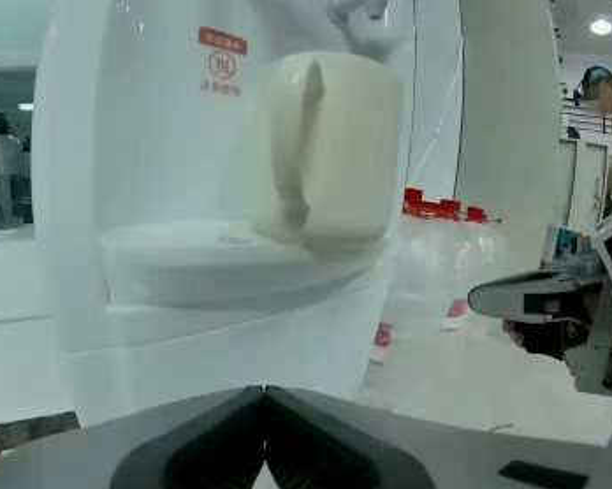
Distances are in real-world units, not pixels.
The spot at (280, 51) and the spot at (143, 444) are 230 mm apart.
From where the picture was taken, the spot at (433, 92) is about 1168 mm away.
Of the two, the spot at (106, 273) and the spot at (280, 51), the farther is the spot at (280, 51).
